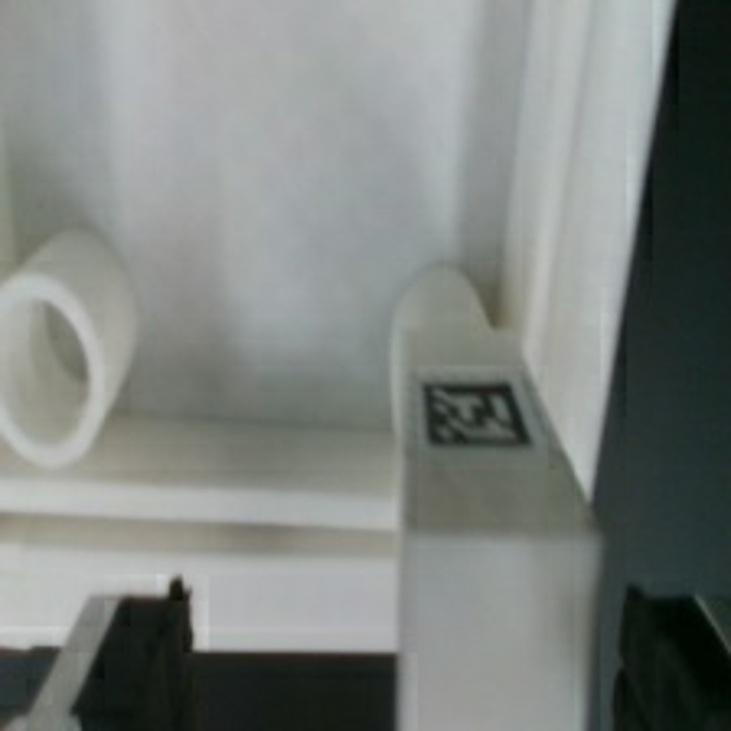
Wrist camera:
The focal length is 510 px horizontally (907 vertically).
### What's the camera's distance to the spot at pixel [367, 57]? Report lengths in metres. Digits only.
0.153

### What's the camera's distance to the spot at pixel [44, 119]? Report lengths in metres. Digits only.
0.151

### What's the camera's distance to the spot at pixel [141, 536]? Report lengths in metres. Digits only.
0.155

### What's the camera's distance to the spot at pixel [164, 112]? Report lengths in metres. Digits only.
0.153

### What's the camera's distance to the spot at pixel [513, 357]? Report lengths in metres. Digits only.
0.130

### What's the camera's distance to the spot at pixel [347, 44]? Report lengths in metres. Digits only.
0.152

